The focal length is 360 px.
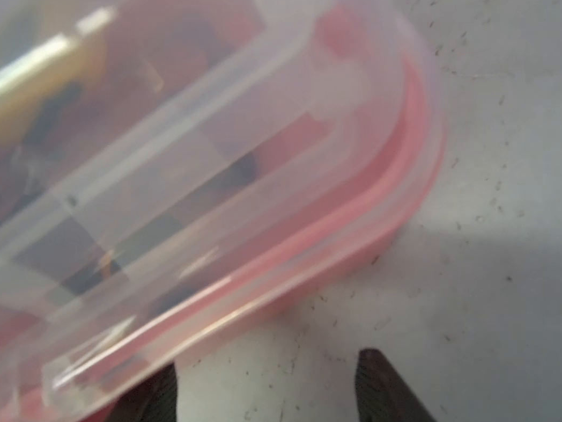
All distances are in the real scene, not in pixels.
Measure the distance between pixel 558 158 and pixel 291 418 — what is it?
125mm

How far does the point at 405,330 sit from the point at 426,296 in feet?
0.04

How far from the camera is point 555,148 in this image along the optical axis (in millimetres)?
130

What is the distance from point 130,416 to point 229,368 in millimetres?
72

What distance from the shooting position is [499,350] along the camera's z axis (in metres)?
0.12

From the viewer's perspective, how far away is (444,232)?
0.13 m

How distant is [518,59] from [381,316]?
106 millimetres

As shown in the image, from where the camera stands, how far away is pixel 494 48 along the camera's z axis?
14.5 centimetres

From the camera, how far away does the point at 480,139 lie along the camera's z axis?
13.8 centimetres

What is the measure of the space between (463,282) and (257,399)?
8.2cm

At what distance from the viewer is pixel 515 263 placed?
126 millimetres

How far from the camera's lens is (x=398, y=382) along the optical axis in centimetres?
8.6

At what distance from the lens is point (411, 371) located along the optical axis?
0.416 ft

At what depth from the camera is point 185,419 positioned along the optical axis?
14.4 centimetres

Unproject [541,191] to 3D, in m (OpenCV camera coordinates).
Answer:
(0.089, -0.007, 0.128)

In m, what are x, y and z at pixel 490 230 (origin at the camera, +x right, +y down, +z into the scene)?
(0.072, 0.006, 0.130)

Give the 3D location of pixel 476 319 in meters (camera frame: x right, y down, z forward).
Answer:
(0.063, 0.032, 0.125)
